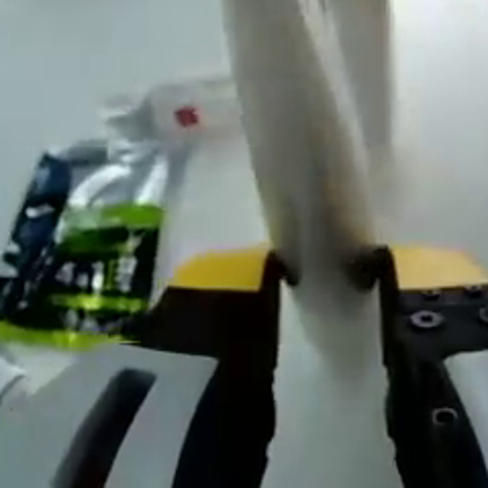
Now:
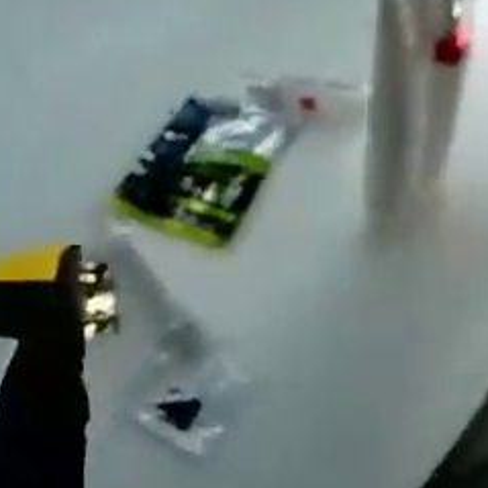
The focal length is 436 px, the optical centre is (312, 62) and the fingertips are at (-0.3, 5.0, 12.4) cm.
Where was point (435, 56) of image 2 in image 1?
out of view
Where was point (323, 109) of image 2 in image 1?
[208, 119]
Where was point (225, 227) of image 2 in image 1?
[132, 321]
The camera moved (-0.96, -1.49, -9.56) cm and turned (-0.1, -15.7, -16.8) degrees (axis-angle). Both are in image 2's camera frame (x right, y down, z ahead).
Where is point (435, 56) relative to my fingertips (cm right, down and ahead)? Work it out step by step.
In image 1: out of view, so can't triangulate
Estimated depth ≈ 24.9 cm
Right of the camera ≈ 7.3 cm
Down from the camera ≈ -0.4 cm
From the fingertips = (right, down, depth) - fingertips = (7.3, -0.4, 24.9) - (-0.3, 5.0, 12.4) = (7.6, -5.4, 12.5) cm
Between the fingers? no
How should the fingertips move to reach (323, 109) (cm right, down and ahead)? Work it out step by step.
In image 1: (208, 119)
Lens distortion: small
With the camera's turn undone = (208, 119) rotated by (0.1, 15.7, 16.8) degrees = (316, 102)
Disparity in x = 316 - 323 = -7 px, too small to triangulate
Estimated depth ≈ 39.3 cm
Right of the camera = (x - centre x) * depth / focal length = (323 - 312) * 39.3 / 436 = 1.0 cm
Down from the camera = (y - centre y) * depth / focal length = (109 - 62) * 39.3 / 436 = 4.2 cm
From the fingertips = (right, down, depth) - fingertips = (1.0, 4.2, 39.3) - (-0.3, 5.0, 12.4) = (1.3, -0.8, 26.9) cm
Between the fingers? no
